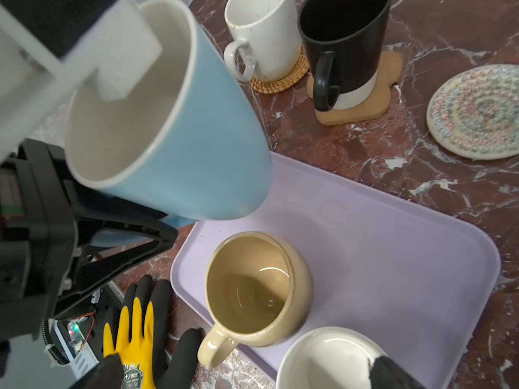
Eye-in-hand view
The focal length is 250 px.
A gripper closing on the cream-yellow cup at 258,276 needs an opening of about 9.3 cm.
The lavender tray at 404,266 is at a depth of 25.3 cm.
In the real scene, the light blue mug at 171,149 and the orange woven coaster at 280,85 are separated by 35.0 cm, point to point.
